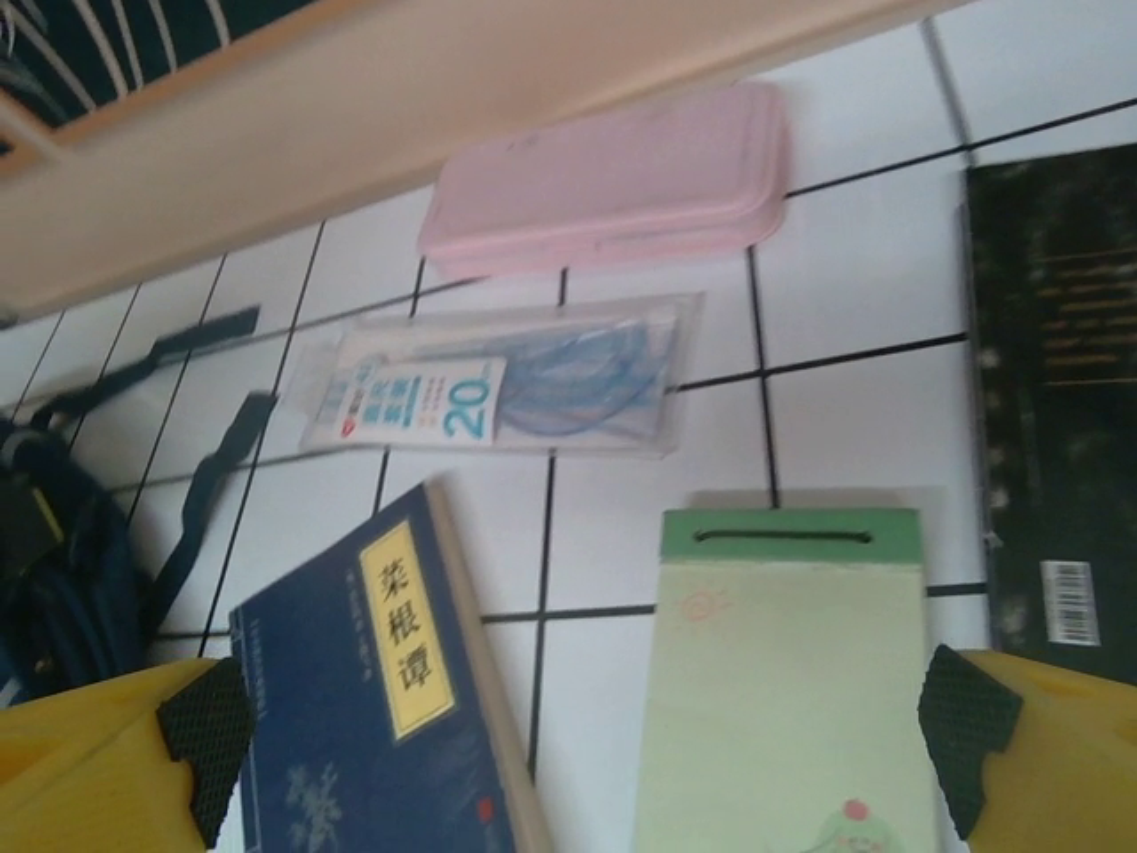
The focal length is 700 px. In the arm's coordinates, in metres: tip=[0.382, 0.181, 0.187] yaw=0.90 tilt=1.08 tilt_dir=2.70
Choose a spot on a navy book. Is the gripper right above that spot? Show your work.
Navy book: at (384, 747)
Going straight down, the gripper lands at: (792, 797)
Error right in the picture ≈ -0.159 m
Error up in the picture ≈ 0.026 m
Picture right, in the arm's axes = (cos(yaw), sin(yaw)) = (cos(0.90), sin(0.90)) = (0.622, 0.783)
Picture up, in the arm's axes = (-sin(yaw), cos(yaw)) = (-0.783, 0.622)
Move = error right × picture right + error up × picture up = -0.159 × (0.622, 0.783) + 0.026 × (-0.783, 0.622) = (-0.119, -0.108) m
Target = tip + move = (0.382, 0.181) + (-0.119, -0.108) = (0.263, 0.073) m
Distance to move = √((-0.119)² + (-0.108)²) = 0.161 m
Lined up (within 0.02 m)? 0.161 ≥ 0.02, so no
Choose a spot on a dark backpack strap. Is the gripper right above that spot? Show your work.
Dark backpack strap: at (251, 422)
Going straight down, the gripper lands at: (792, 797)
Error right in the picture ≈ -0.292 m
Error up in the picture ≈ 0.224 m
Picture right, in the arm's axes = (cos(yaw), sin(yaw)) = (cos(0.90), sin(0.90)) = (0.622, 0.783)
Picture up, in the arm's axes = (-sin(yaw), cos(yaw)) = (-0.783, 0.622)
Move = error right × picture right + error up × picture up = -0.292 × (0.622, 0.783) + 0.224 × (-0.783, 0.622) = (-0.357, -0.089) m
Target = tip + move = (0.382, 0.181) + (-0.357, -0.089) = (0.025, 0.092) m
Distance to move = √((-0.357)² + (-0.089)²) = 0.368 m
Lined up (within 0.02 m)? 0.368 ≥ 0.02, so no
